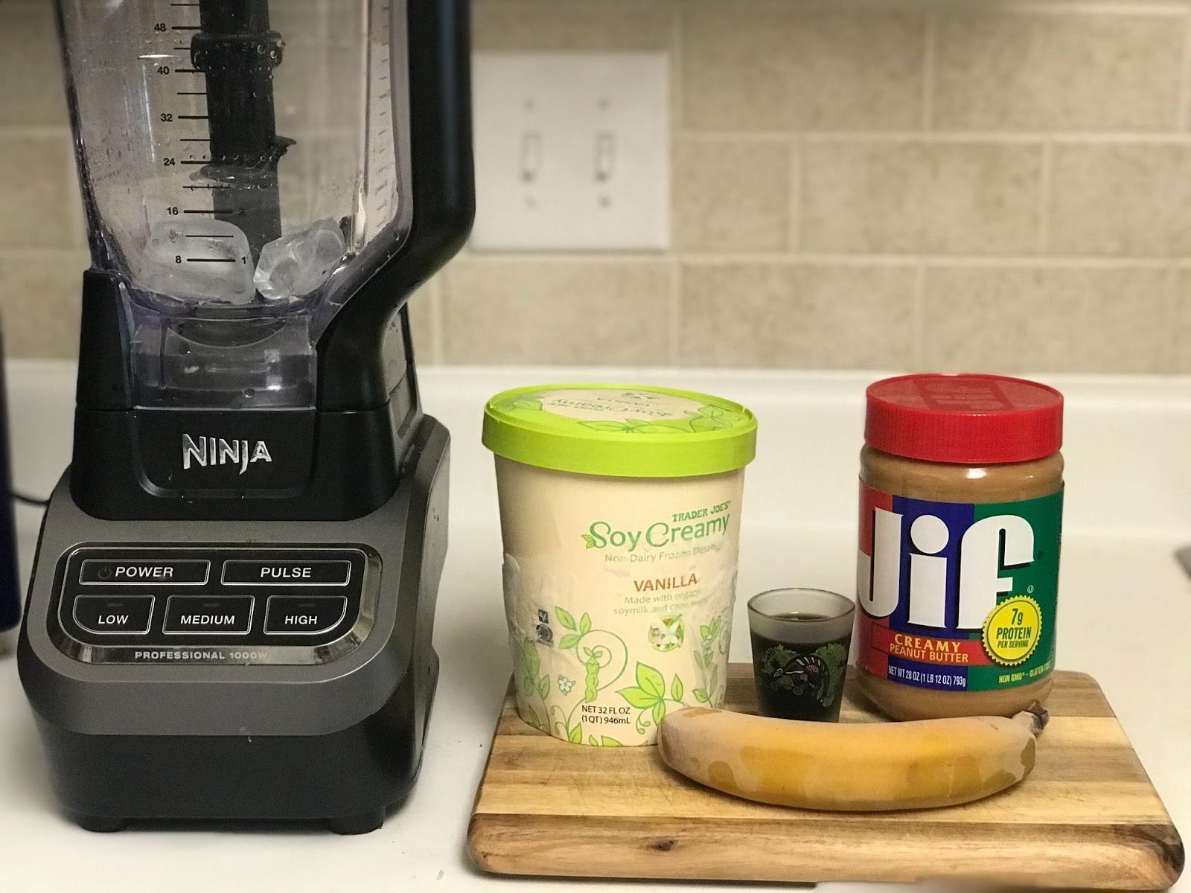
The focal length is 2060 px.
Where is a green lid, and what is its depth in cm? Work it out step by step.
Pixel: (619, 430)
Endpoints: (484, 423), (755, 437)
Span in pixels = sqrt((755 - 484)**2 + (437 - 423)**2) = 271 px
Actual span ~ 11.7 cm
Distance from the camera = focal length * actual span / span in pixels = 2060 * 11.7 / 271 = 88.9 cm
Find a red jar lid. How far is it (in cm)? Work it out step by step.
Pixel: (965, 418)
Endpoints: (869, 416), (1060, 423)
Span in pixels = sqrt((1060 - 869)**2 + (423 - 416)**2) = 191 px
Actual span ~ 8.2 cm
Distance from the camera = focal length * actual span / span in pixels = 2060 * 8.2 / 191 = 88.4 cm
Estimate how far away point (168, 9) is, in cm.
90.2
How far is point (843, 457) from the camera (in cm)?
127.2
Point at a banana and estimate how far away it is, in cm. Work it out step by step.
Pixel: (851, 760)
Endpoints: (661, 756), (1033, 760)
Span in pixels = sqrt((1033 - 661)**2 + (760 - 756)**2) = 372 px
Actual span ~ 15.2 cm
Distance from the camera = focal length * actual span / span in pixels = 2060 * 15.2 / 372 = 84.2 cm
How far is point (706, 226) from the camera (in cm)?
129.9
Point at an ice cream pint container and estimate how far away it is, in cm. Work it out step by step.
Pixel: (616, 553)
Endpoints: (616, 746), (619, 388)
Span in pixels = sqrt((619 - 616)**2 + (746 - 388)**2) = 358 px
Actual span ~ 15.4 cm
Distance from the camera = focal length * actual span / span in pixels = 2060 * 15.4 / 358 = 88.6 cm
